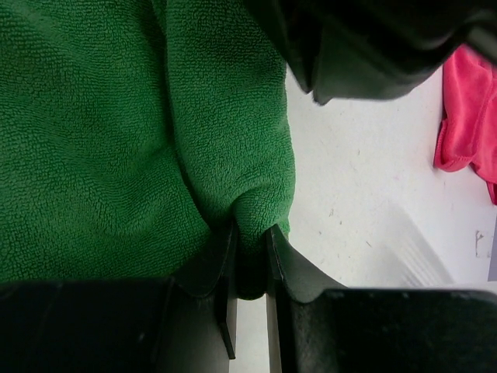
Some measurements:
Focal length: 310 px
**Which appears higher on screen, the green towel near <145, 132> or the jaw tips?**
The green towel near <145, 132>

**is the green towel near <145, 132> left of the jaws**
Yep

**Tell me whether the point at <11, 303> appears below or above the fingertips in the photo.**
Below

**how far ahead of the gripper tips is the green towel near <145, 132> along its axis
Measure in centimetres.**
3.3 centimetres

